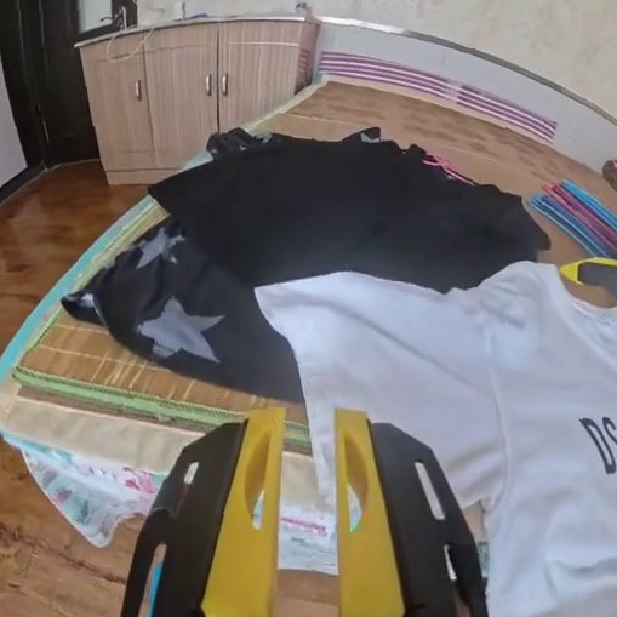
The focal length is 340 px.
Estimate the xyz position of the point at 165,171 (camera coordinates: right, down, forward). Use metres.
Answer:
(-0.800, -0.820, 1.854)

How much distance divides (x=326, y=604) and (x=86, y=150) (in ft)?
10.10

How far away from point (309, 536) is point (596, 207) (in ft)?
2.85

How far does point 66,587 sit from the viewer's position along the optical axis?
49.7cm

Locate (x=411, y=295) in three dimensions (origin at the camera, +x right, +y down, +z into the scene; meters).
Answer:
(0.103, -0.016, 0.339)

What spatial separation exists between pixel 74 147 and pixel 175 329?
2881 millimetres

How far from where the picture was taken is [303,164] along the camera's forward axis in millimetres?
598

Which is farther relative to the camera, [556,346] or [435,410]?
[556,346]

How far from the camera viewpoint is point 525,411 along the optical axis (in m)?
0.26

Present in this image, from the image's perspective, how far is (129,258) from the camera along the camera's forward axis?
1.280 feet

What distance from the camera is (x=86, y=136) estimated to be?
85.26 inches

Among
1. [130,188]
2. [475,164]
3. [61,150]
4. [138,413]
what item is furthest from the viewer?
[61,150]

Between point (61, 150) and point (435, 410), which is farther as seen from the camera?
point (61, 150)

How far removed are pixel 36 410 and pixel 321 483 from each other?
259 mm

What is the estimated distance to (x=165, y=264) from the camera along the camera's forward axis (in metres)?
0.38

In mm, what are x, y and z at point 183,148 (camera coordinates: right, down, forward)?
(-658, -895, 1748)

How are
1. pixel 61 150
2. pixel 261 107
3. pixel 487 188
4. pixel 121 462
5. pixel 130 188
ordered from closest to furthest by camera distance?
pixel 121 462, pixel 487 188, pixel 261 107, pixel 130 188, pixel 61 150

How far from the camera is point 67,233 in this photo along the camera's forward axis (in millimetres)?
1552

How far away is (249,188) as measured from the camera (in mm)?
519

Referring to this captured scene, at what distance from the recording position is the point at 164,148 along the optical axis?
1760 millimetres

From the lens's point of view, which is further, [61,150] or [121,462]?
[61,150]

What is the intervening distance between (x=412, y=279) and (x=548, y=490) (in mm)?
256

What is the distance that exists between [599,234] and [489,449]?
25.92 inches
